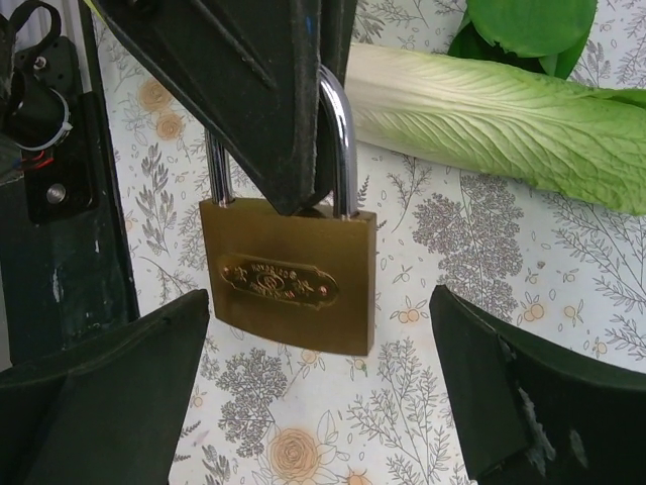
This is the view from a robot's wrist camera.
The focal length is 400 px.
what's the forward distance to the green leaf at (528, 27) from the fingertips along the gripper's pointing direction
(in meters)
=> 0.224 m
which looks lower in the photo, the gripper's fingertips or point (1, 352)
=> point (1, 352)
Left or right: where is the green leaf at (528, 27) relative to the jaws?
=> right
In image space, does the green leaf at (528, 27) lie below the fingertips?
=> no
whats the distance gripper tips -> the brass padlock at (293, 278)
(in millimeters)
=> 22 mm
